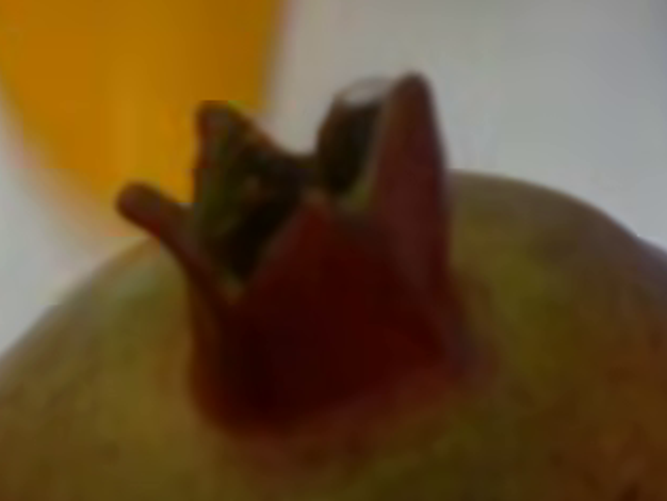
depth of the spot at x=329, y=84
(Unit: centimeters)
Approx. 27.0 centimeters
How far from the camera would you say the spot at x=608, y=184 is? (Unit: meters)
Approx. 0.265 meters
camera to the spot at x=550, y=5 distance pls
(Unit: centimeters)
Approx. 26.4 centimeters
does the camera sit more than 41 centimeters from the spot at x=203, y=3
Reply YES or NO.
NO
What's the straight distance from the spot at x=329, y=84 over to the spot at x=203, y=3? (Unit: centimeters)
Approx. 3.2 centimeters
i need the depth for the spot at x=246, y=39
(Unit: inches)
Approx. 10.2 inches
